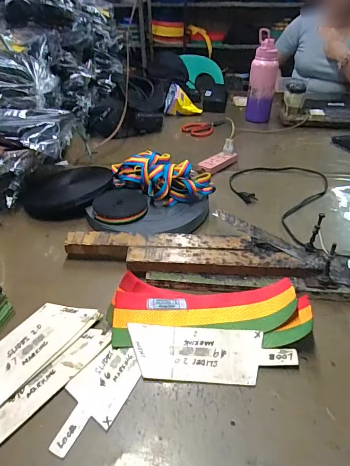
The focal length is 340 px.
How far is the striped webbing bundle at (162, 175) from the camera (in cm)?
73.5
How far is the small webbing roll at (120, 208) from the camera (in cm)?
68.0
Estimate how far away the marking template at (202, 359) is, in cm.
46.1
